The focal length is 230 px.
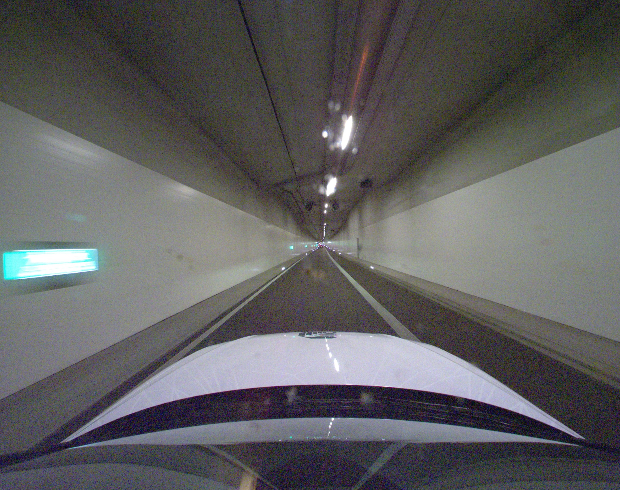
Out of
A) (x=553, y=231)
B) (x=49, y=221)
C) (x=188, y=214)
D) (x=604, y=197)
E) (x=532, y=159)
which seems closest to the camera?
(x=49, y=221)

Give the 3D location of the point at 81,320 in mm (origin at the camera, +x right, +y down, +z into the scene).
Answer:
(-3093, 1003, 3083)

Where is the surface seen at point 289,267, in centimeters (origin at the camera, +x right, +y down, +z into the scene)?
(-183, 170, 1673)

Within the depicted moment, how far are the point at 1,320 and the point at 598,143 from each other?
780cm

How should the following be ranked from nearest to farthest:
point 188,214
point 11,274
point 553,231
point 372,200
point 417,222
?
1. point 11,274
2. point 553,231
3. point 188,214
4. point 417,222
5. point 372,200

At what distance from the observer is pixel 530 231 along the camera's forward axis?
15.4 ft

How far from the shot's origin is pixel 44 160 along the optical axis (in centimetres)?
280

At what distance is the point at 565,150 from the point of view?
3.94 metres

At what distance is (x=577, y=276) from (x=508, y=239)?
1.51m

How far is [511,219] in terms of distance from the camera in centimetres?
510

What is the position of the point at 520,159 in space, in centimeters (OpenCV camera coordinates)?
(427, -173, 482)

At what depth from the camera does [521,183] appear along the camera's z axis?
15.8 ft

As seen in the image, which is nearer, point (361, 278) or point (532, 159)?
point (532, 159)

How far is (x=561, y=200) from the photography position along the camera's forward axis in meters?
4.04

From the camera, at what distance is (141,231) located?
424 centimetres

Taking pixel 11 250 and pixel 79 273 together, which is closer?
pixel 11 250

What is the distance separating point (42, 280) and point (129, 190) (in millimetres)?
1904

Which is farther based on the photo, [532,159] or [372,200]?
[372,200]

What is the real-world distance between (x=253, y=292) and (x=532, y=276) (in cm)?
721

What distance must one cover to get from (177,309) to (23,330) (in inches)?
108

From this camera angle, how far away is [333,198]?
75.3ft

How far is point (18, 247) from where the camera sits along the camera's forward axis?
2.49m

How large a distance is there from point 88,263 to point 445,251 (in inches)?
349
